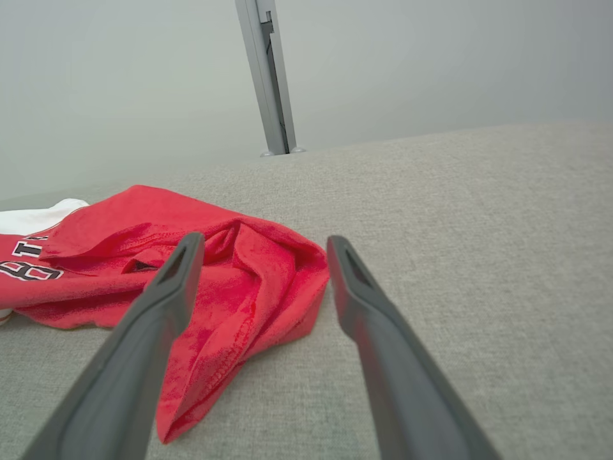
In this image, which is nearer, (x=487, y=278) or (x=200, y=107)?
(x=487, y=278)

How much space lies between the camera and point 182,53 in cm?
56.9

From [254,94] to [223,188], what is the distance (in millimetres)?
370

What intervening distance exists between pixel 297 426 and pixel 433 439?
0.105 meters

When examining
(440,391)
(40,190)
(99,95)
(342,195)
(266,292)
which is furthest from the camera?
(40,190)

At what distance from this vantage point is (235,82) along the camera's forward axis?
0.602 meters

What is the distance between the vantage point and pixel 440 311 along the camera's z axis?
0.179 metres

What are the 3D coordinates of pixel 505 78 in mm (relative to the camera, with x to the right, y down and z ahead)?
(350, -269, 582)

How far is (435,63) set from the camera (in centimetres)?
57.4

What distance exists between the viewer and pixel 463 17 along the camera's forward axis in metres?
0.528

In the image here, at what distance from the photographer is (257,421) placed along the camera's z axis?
0.144 m

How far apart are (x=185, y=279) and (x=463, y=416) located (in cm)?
6.9

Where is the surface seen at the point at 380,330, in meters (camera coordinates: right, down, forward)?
(0.017, 0.023, 0.075)

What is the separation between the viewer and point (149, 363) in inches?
2.46

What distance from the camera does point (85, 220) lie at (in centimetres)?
22.0

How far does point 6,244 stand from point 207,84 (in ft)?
1.590

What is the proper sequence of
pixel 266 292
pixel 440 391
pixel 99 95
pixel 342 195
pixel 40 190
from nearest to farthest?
pixel 440 391 < pixel 266 292 < pixel 342 195 < pixel 99 95 < pixel 40 190

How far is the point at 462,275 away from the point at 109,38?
0.711 m

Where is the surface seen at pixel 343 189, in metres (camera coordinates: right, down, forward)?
(0.033, -0.037, 0.290)

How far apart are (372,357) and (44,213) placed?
0.398 metres

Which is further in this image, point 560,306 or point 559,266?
point 559,266

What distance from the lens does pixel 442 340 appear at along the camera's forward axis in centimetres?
16.6

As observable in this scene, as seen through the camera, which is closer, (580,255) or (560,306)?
(560,306)
